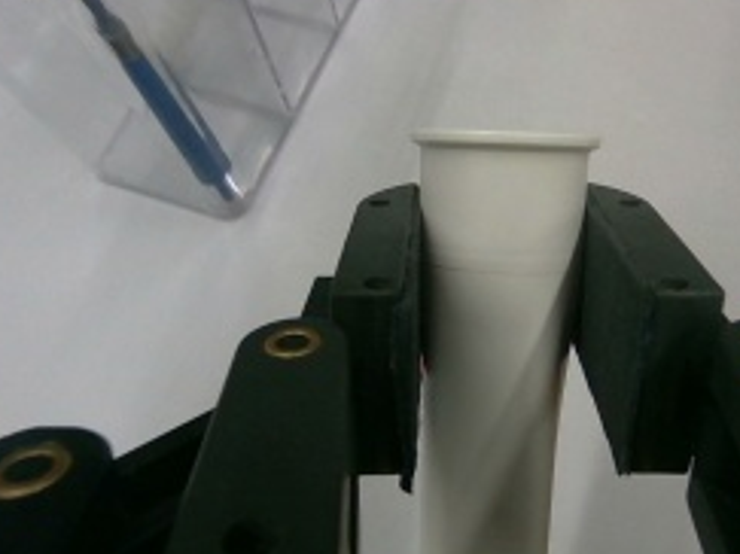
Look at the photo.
Q1. Say the depth of the white glue stick at 507,302. Answer in centimetres.
A1. 8.9 cm

Q2. Tell me the distance from the viewpoint to the surface at 373,275. Answer in centimetres.
A2. 7.9 cm

Q3. Judging from the image, how far is the white glue stick at 507,302 from the surface at 147,83 (centimetres)?
A3. 11.5 cm

